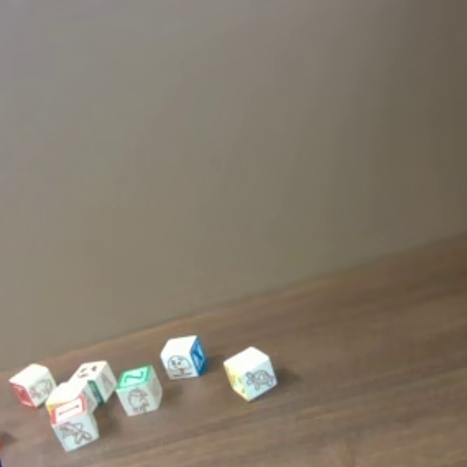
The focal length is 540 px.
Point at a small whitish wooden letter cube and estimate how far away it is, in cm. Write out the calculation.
Position in the image: (138, 380)
Endpoints: (133, 368), (145, 411)
Span in the image = √((145 − 133)² + (411 − 368)²) = 45 px
Real span ≈ 4.0 cm
Distance from the camera = focal length × real span / span in the image = 540 × 4.0 / 45 = 48.0 cm
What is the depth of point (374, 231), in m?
0.636
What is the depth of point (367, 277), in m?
0.615
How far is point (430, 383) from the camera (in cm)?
41.4
